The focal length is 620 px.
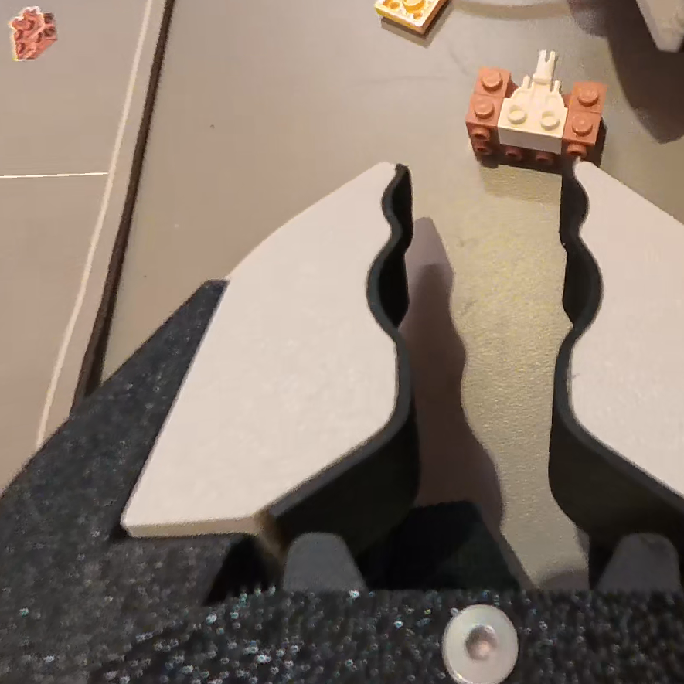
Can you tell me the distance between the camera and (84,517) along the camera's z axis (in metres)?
0.074

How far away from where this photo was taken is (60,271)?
184mm

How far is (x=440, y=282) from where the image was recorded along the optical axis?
0.154 meters

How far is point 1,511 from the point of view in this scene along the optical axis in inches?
3.02

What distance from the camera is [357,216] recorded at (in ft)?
0.352

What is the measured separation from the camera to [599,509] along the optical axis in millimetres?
71

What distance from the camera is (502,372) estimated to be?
0.147m

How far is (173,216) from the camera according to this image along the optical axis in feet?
0.594

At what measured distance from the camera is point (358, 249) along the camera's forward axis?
0.328ft
